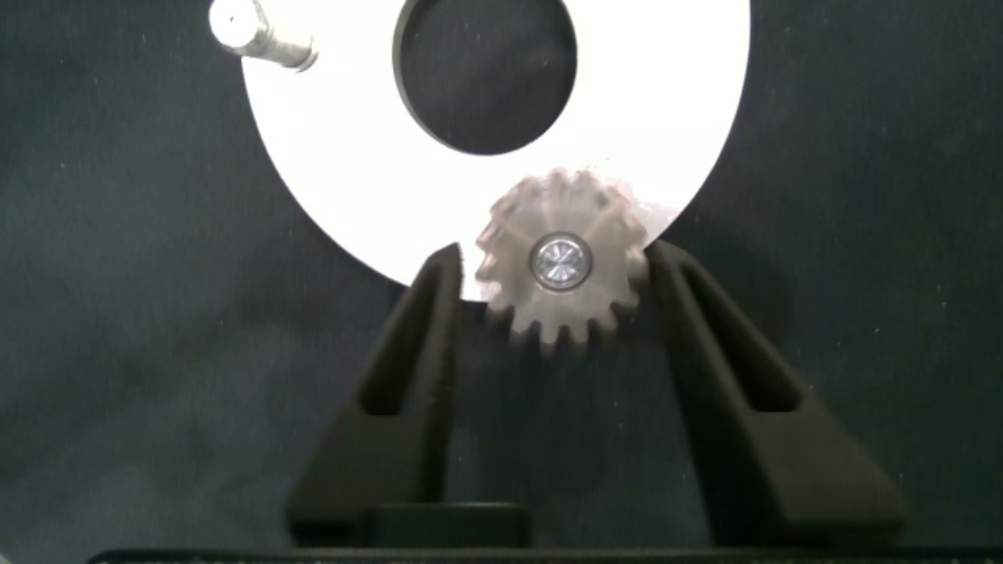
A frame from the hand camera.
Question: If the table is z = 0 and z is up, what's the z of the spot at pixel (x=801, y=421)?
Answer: 0.084 m

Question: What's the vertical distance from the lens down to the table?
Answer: 0.153 m

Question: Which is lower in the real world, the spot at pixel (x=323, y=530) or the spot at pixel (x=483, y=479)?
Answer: The spot at pixel (x=483, y=479)

